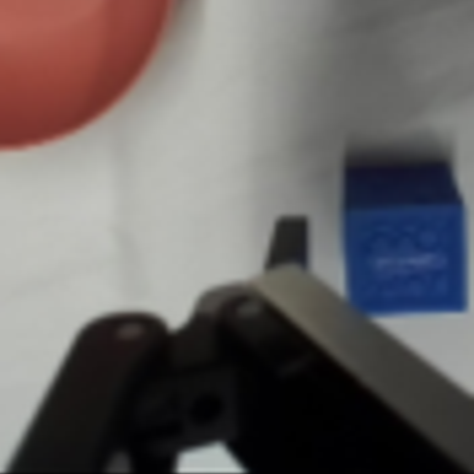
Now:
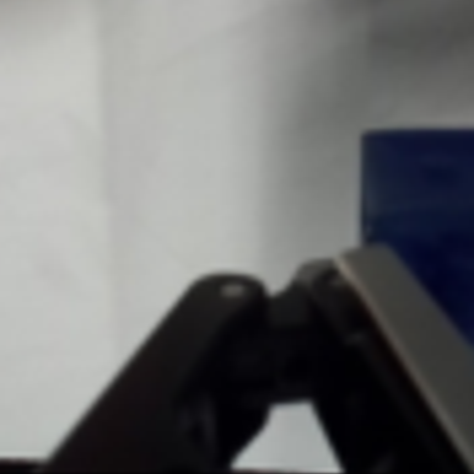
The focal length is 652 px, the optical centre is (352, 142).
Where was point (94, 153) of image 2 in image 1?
[136, 259]
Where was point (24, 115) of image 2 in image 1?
[76, 228]
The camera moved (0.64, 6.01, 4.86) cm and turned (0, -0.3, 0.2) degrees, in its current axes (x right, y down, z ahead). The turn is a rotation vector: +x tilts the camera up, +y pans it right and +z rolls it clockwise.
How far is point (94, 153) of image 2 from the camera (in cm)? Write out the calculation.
In image 1: (136, 259)
Lens distortion: small
Without the rotation = (136, 259) rotated by (0, 0.3, -0.2) degrees = (140, 260)
Disparity in y = 260 − 153 = 107 px
Pixels from centre = 260 − 142 = 118 px
Depth = (focal length × move down − pixels from centre × move ahead) ÷ disparity = (652 × 6.01 − 118 × 4.86) ÷ 107 = (3918.52 − 573.48) ÷ 107 = 3345.04 ÷ 107 = 31.3 cm
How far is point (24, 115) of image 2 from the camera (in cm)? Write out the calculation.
In image 1: (76, 228)
Lens distortion: small
Without the rotation = (76, 228) rotated by (0, 0.3, -0.2) degrees = (80, 229)
Disparity in y = 229 − 115 = 114 px
Pixels from centre = 229 − 142 = 87 px
Depth = (focal length × move down − pixels from centre × move ahead) ÷ disparity = (652 × 6.01 − 87 × 4.86) ÷ 114 = (3918.52 − 422.82) ÷ 114 = 3495.7 ÷ 114 = 30.7 cm
